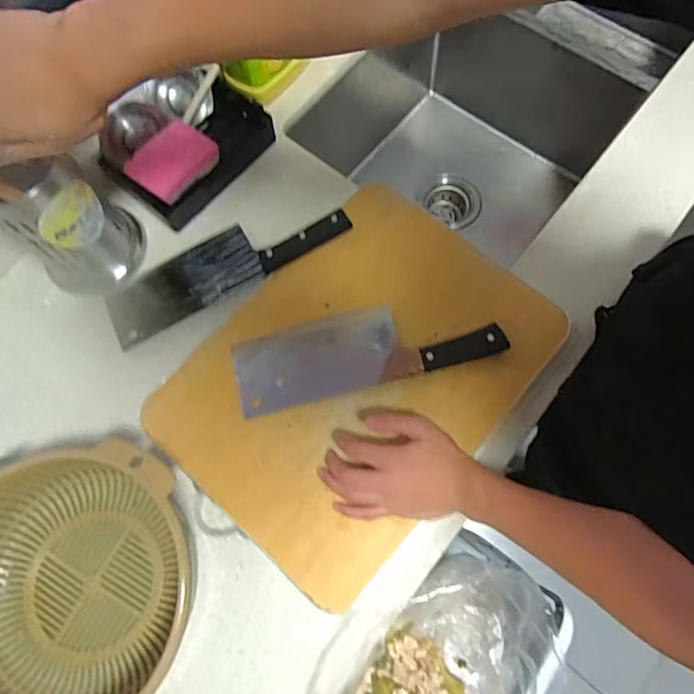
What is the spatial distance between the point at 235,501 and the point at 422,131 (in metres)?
0.715

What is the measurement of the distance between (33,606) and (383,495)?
355mm

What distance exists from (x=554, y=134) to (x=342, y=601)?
776 mm

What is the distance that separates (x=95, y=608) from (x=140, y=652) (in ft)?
0.203

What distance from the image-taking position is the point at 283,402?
527 millimetres

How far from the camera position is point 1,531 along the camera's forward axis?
1.606 feet

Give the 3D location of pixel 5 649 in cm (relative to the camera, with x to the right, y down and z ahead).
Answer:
(-31.9, 28.2, 48.2)

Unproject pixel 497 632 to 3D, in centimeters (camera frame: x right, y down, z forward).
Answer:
(14.4, 27.2, 48.5)

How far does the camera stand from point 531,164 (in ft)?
2.869

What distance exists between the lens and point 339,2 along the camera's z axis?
0.236m

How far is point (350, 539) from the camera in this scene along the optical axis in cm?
49.2

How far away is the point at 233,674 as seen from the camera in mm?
480

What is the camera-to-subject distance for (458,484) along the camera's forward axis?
1.493 feet

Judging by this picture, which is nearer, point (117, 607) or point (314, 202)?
point (117, 607)

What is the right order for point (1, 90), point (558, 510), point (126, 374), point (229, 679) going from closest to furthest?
point (1, 90)
point (558, 510)
point (229, 679)
point (126, 374)

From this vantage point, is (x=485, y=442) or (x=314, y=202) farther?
(x=314, y=202)

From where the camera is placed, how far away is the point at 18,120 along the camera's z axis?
0.335 metres

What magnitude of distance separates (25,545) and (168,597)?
0.151 m

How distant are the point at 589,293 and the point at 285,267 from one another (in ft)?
1.131

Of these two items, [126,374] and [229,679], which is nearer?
[229,679]

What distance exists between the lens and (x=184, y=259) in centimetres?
59.0

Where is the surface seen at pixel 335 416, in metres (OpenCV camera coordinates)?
(-0.011, 0.073, 0.529)

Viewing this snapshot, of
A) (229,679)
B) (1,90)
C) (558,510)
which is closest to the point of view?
(1,90)
